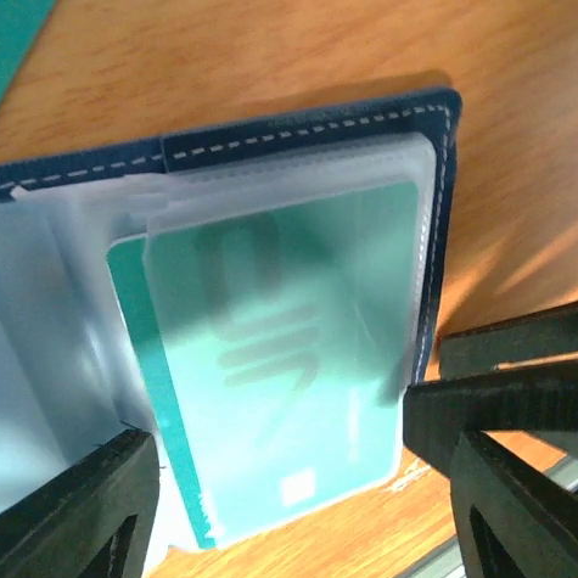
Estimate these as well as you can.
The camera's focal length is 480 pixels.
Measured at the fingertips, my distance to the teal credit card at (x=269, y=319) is 1.2 in.
